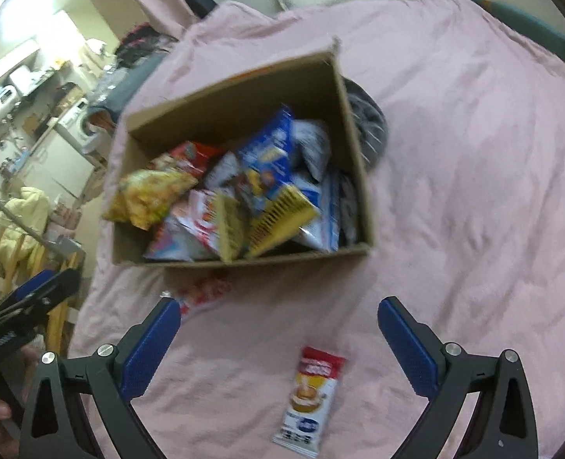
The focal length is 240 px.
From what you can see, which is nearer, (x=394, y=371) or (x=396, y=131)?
(x=394, y=371)

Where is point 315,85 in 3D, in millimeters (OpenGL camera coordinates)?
(35, 153, -221)

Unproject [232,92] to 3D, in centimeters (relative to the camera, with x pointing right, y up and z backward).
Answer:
(-5.3, 14.8, -22.5)

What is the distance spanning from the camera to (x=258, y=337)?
0.221 meters

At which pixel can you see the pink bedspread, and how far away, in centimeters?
[464,205], 20.9 centimeters

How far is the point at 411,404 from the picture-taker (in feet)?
0.450

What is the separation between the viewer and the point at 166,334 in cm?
8.8

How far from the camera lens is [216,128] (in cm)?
28.9

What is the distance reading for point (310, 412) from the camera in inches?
6.13

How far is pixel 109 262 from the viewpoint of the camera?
14.25 inches

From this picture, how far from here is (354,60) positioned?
0.419 m

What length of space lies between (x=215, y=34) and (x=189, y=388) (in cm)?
105.0

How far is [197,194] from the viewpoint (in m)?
0.253

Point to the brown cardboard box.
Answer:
(360, 190)

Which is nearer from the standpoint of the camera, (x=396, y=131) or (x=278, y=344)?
(x=278, y=344)

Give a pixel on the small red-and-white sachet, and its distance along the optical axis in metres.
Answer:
[311,396], 0.164 metres

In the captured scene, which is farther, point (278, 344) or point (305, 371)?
point (278, 344)

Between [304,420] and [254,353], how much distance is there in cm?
8.4

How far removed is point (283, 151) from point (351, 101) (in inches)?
7.43

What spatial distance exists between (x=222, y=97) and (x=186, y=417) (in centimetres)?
35.6
